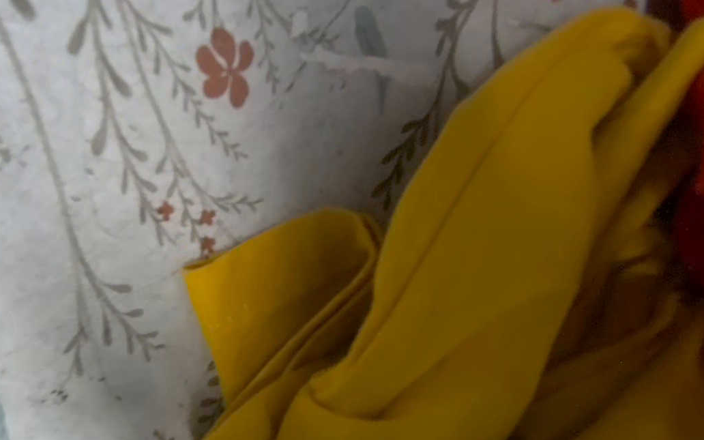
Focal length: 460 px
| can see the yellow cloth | yes |
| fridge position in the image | not found |
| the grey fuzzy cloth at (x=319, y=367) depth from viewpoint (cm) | not visible |
